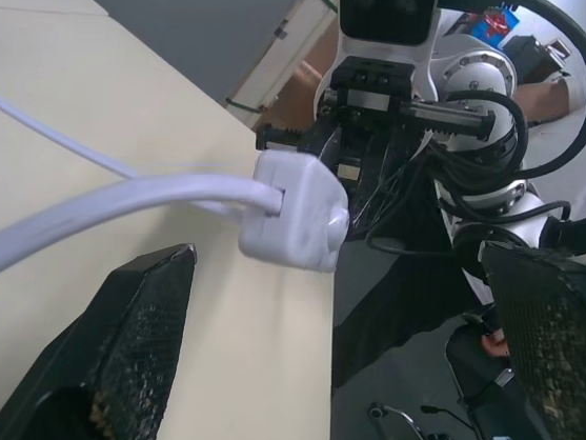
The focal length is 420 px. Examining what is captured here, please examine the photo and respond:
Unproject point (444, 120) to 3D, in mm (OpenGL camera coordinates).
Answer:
(63, 41, -169)

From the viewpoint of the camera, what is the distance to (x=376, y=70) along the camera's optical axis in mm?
178

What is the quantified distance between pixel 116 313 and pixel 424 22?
16.0 centimetres

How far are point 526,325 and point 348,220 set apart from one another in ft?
0.188

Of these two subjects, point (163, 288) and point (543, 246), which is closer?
point (163, 288)

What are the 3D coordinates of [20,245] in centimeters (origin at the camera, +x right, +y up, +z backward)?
(-4.3, -0.4, -6.6)

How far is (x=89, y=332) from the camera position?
2.43 inches

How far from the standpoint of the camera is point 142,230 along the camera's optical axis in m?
0.279

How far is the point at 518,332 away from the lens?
0.084 meters

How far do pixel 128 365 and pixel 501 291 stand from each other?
79 mm

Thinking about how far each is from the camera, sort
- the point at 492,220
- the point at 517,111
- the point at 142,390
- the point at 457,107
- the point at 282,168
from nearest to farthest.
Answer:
the point at 142,390, the point at 282,168, the point at 457,107, the point at 517,111, the point at 492,220

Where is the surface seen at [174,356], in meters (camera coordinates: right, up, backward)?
(-0.024, -0.028, -0.086)

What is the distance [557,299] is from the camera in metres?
0.071

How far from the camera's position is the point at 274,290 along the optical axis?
0.335 metres

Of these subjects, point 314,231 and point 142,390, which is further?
point 314,231

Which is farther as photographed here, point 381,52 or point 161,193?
point 381,52

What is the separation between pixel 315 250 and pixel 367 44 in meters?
0.121

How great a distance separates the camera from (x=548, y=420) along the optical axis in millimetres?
74

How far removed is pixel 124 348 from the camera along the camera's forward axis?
6.3 cm

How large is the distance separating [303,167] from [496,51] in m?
0.234

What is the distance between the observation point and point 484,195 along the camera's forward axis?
1.009 feet

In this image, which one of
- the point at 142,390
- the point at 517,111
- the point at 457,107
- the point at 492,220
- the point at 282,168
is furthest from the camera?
the point at 492,220

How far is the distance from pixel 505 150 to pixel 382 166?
0.535 ft
